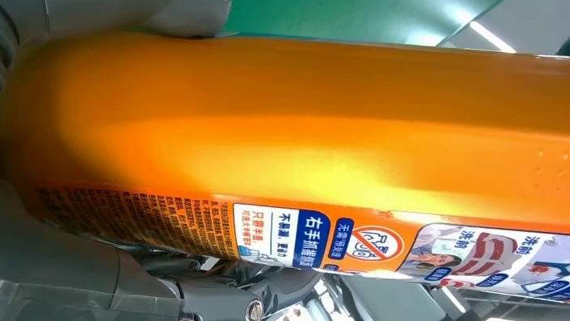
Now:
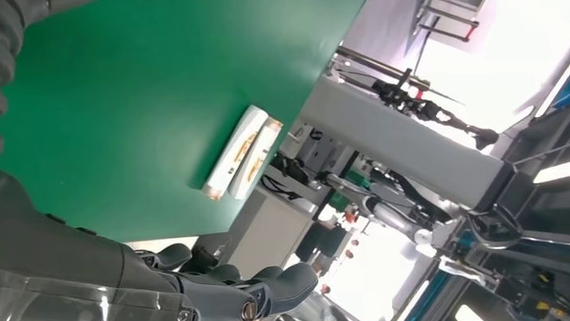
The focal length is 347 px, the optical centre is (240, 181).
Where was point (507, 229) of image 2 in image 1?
out of view
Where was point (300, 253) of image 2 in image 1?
hidden
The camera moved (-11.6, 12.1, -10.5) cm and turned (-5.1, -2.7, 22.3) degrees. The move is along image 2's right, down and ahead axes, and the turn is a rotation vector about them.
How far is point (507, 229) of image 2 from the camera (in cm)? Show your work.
In image 1: out of view, so can't triangulate
Estimated depth ≈ 162.2 cm
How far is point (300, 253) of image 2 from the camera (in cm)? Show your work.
In image 1: hidden, so can't triangulate
Estimated depth ≈ 264.0 cm
